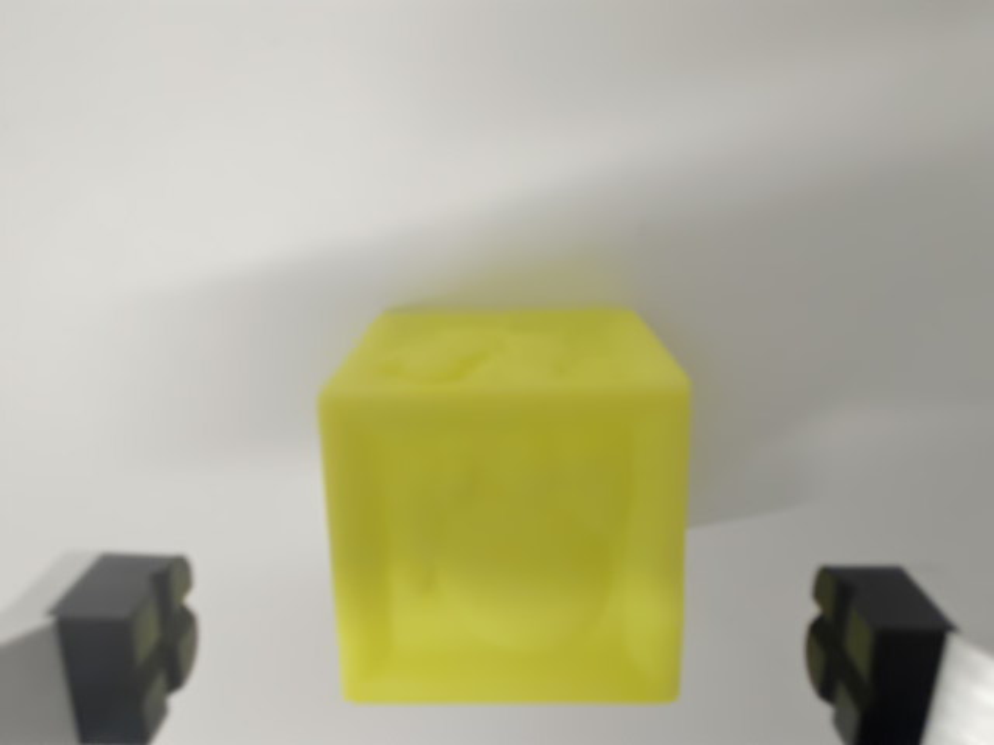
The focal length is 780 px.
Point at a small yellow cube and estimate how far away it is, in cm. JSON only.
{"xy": [505, 449], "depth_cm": 11.3}
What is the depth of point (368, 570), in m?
0.119
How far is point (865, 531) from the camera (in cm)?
17.1
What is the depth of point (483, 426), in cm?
11.2
